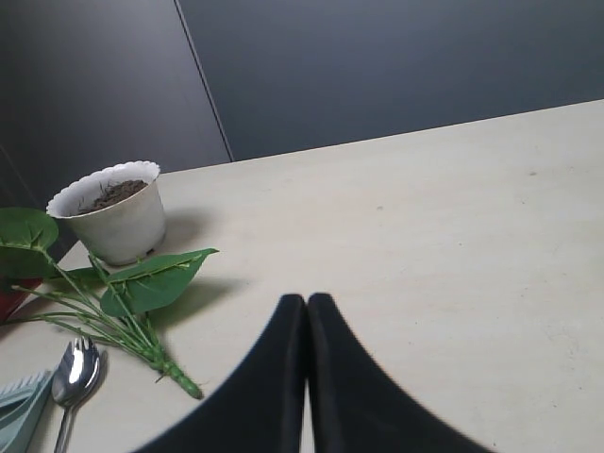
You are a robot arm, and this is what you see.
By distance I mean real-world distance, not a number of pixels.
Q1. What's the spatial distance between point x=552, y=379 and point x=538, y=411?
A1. 2.9 cm.

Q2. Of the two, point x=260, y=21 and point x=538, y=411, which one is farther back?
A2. Point x=260, y=21.

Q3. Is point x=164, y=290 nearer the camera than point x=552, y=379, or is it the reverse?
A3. Point x=552, y=379.

